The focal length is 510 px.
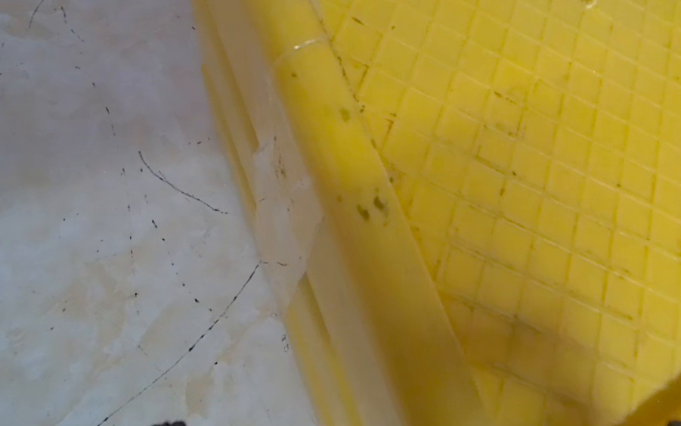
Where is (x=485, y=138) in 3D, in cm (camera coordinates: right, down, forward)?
(3.5, -1.6, 11.5)

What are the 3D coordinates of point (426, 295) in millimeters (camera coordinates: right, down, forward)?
(18, 15, 101)

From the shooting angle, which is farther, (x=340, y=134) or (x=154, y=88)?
(x=154, y=88)

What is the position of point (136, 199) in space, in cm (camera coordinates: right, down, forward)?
(-11.7, -0.9, 32.0)

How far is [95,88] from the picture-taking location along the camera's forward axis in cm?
33.3

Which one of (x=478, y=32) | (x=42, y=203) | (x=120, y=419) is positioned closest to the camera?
(x=478, y=32)

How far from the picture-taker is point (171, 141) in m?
0.332

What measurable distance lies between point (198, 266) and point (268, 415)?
0.292 ft

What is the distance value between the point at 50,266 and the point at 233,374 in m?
0.113

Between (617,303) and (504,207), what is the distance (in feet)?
0.108

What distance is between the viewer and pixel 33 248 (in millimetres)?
307

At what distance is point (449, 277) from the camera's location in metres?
0.104

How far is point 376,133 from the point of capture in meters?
0.110

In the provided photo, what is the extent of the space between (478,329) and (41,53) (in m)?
0.331

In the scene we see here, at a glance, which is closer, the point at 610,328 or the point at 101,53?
the point at 610,328

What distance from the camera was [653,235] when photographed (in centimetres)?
11.6

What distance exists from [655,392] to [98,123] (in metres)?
0.320

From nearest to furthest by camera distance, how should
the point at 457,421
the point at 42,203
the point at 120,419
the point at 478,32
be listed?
1. the point at 457,421
2. the point at 478,32
3. the point at 120,419
4. the point at 42,203

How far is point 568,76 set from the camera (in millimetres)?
124

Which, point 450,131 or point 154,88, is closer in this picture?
point 450,131

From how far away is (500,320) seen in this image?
4.09 inches

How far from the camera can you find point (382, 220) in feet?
0.338

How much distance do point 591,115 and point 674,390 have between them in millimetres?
63
